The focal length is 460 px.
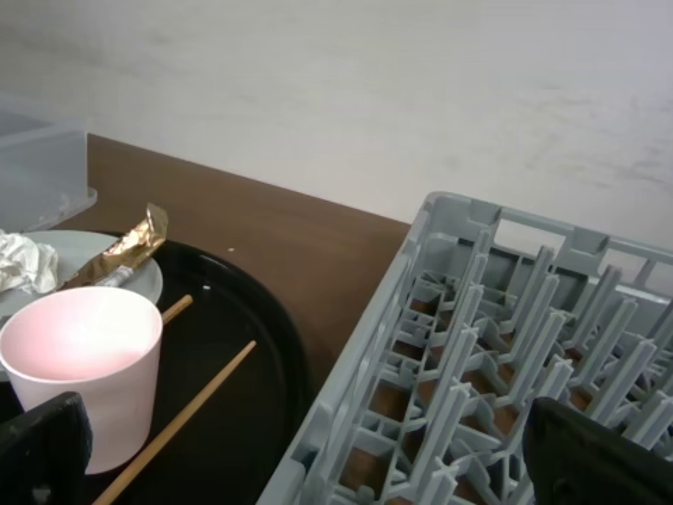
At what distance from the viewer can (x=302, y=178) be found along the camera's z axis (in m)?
0.66

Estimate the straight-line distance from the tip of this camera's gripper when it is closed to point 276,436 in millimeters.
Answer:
215

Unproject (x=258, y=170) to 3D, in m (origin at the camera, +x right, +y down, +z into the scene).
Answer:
(-0.118, -0.124, 0.680)

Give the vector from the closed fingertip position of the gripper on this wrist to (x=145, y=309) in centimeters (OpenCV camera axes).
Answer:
(-10.2, -0.2, 15.6)

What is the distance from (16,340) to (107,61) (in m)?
0.61

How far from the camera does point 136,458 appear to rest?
0.26m

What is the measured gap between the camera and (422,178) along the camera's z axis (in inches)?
23.99

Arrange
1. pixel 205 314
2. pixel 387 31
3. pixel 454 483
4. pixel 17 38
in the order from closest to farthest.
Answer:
pixel 454 483, pixel 205 314, pixel 387 31, pixel 17 38

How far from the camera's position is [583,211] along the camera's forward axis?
0.57 metres

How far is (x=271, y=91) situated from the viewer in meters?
0.62

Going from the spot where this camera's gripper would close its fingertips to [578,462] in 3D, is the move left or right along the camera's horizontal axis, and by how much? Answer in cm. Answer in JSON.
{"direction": "right", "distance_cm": 4.8}

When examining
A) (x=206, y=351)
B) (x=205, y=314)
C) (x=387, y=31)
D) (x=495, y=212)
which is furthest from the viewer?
(x=387, y=31)

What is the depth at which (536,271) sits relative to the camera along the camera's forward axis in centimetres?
42.9

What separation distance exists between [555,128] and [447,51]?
153mm

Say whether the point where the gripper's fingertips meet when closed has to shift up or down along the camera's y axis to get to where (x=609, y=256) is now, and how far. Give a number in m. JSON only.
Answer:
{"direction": "up", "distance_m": 0.031}

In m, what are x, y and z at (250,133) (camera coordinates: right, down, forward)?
(-0.127, -0.174, 0.660)

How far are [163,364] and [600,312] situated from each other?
0.37 metres

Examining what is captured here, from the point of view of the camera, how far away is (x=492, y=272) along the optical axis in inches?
18.95

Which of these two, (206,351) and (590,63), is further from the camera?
(590,63)

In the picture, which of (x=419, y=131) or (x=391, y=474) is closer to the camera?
(x=391, y=474)

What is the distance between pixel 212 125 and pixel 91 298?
475mm

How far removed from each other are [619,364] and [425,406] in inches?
5.25

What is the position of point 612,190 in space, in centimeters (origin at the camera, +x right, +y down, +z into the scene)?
(31.9, -7.2, 54.8)

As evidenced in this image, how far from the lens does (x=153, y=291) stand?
379 mm

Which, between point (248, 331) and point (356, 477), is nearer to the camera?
point (356, 477)

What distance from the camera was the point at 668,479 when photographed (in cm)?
6.5

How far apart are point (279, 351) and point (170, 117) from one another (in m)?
0.49
